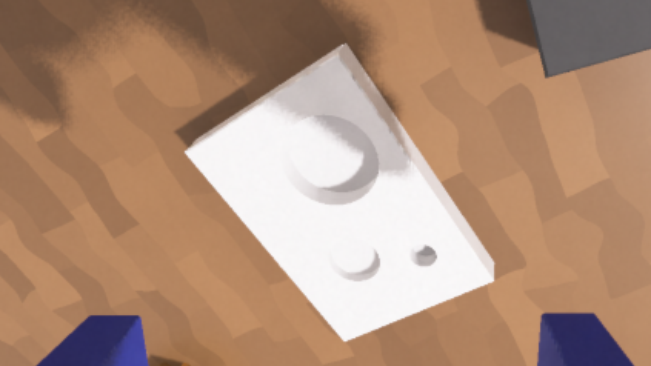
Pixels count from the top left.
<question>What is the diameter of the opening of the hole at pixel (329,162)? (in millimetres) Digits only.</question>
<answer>27</answer>
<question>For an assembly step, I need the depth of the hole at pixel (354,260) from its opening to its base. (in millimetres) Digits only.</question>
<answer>3</answer>
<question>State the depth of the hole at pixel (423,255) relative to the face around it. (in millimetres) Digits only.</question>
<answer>6</answer>
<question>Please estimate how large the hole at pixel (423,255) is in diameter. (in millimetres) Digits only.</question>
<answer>8</answer>
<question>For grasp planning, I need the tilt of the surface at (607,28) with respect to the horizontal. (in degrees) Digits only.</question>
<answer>0</answer>
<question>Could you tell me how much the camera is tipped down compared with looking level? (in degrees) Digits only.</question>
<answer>58</answer>
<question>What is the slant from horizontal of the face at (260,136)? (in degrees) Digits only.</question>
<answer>0</answer>
